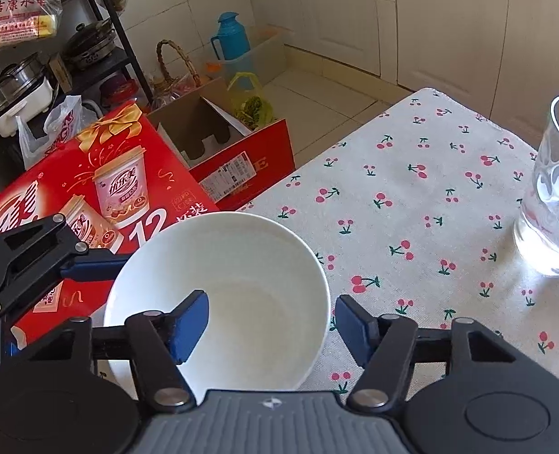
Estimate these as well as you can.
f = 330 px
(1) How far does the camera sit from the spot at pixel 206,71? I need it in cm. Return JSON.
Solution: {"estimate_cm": 130.0}
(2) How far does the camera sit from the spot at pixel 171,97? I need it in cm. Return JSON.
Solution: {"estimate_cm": 108.9}
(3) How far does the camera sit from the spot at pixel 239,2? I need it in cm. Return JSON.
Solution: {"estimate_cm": 138.1}
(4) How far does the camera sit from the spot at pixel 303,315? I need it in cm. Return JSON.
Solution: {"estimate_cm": 14.4}
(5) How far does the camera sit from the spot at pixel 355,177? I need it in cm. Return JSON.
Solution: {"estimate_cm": 25.2}
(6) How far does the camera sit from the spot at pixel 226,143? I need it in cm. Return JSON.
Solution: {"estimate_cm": 91.6}
